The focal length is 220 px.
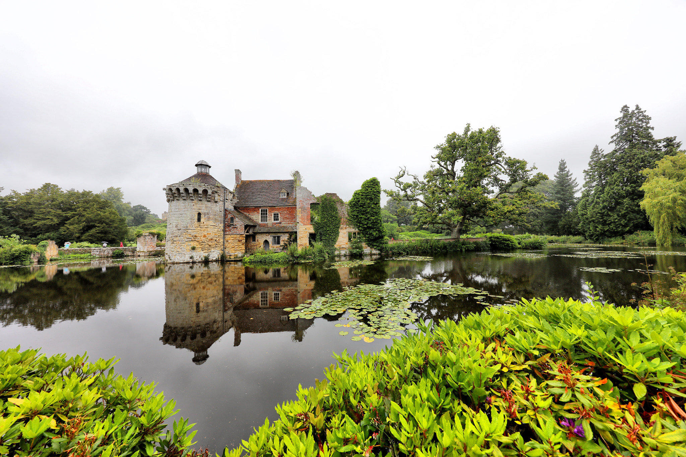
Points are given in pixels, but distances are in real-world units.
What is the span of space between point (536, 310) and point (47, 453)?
3984 millimetres

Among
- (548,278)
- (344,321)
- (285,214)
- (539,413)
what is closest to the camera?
(539,413)

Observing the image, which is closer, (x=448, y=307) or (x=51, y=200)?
(x=448, y=307)

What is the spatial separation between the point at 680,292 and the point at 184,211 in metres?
24.1

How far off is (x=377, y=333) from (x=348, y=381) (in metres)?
3.49

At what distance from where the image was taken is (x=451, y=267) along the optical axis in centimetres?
1413

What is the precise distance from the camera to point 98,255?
24.1m

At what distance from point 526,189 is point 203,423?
31674 millimetres

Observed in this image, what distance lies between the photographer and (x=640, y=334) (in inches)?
65.2

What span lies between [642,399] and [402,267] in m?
13.9

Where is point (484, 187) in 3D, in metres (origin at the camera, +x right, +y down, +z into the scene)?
(15.47, -4.48, 24.38)

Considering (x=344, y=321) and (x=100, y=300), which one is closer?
(x=344, y=321)

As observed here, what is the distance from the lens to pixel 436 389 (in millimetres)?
1680

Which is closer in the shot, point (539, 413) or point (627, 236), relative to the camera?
point (539, 413)

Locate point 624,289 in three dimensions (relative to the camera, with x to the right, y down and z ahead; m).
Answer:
(9.35, 2.04, 7.39)

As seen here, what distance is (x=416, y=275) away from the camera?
11.8 metres

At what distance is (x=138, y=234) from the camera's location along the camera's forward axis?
28.8m

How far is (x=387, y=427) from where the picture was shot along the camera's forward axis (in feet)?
4.95

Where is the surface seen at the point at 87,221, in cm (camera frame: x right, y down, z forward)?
(-3581, -103, 3123)

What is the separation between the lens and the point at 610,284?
8156mm

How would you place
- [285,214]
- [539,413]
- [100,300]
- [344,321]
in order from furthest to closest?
1. [285,214]
2. [100,300]
3. [344,321]
4. [539,413]

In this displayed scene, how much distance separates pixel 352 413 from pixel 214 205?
21.3 meters

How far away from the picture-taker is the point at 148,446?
1.51 m
